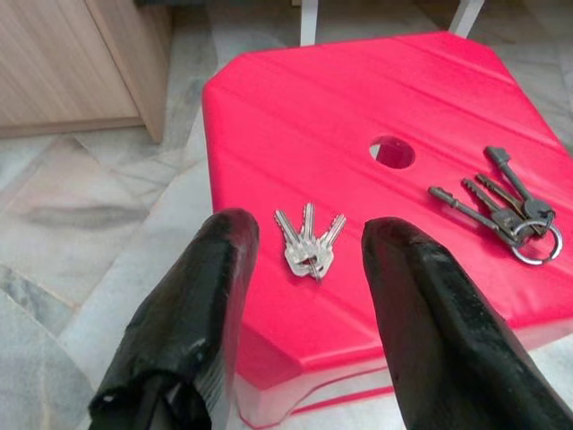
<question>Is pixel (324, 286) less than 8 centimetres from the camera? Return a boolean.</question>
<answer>false</answer>
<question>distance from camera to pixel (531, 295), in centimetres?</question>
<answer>That's 20.3 centimetres.</answer>
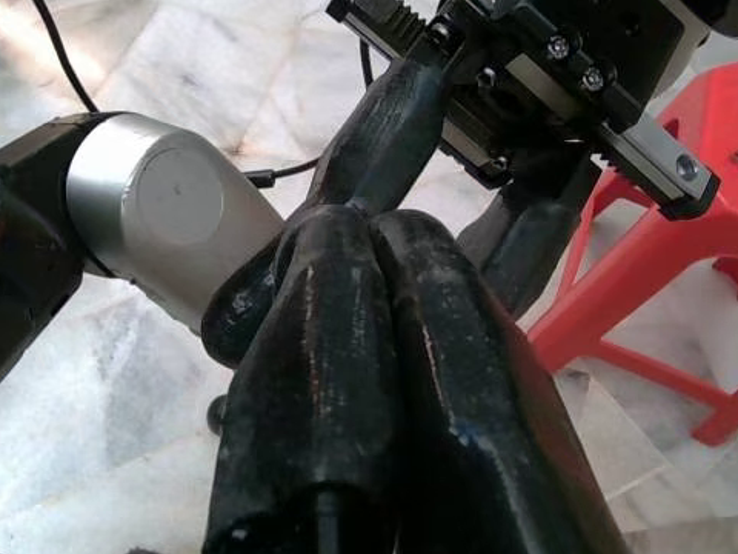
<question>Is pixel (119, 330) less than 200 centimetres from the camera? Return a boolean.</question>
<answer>true</answer>
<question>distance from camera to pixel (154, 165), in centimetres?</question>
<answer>That's 28.7 centimetres.</answer>
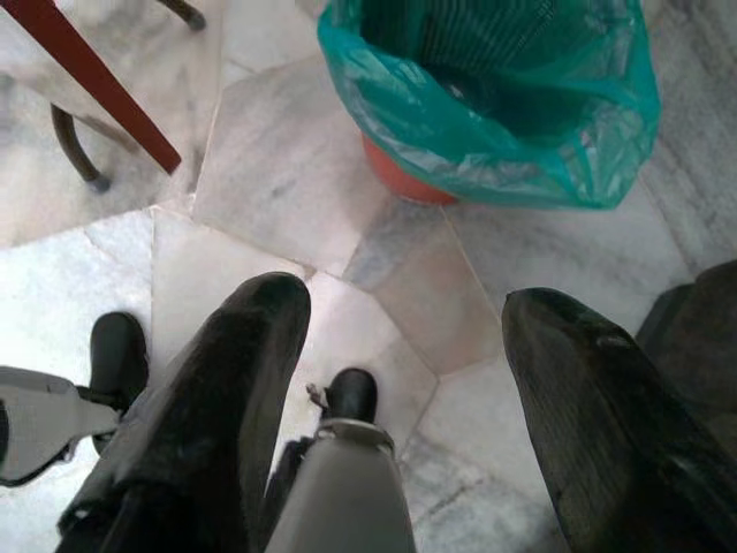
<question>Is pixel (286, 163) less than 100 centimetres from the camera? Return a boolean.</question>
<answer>true</answer>
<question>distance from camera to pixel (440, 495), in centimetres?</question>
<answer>That's 62.8 centimetres.</answer>
